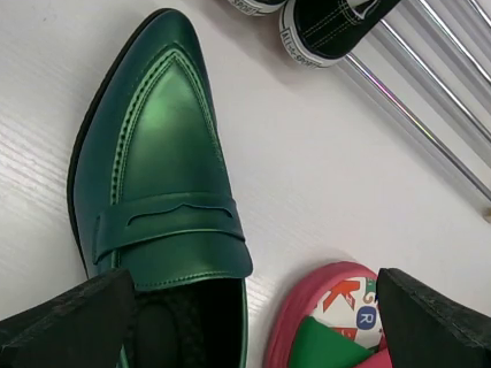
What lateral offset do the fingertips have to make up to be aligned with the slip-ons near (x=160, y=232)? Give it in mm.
left 60 mm
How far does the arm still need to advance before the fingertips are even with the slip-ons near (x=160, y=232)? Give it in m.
0.09 m
